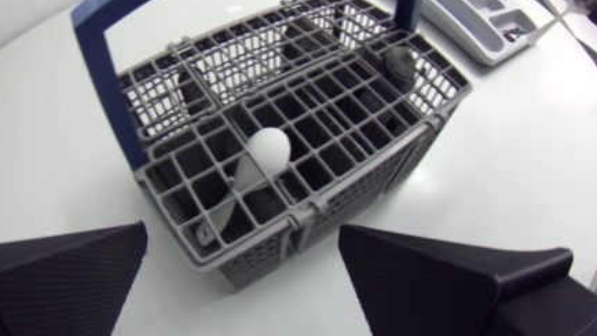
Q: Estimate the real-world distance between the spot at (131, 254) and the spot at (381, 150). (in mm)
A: 129
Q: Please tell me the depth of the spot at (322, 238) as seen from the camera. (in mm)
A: 251
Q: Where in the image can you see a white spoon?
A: (266, 153)
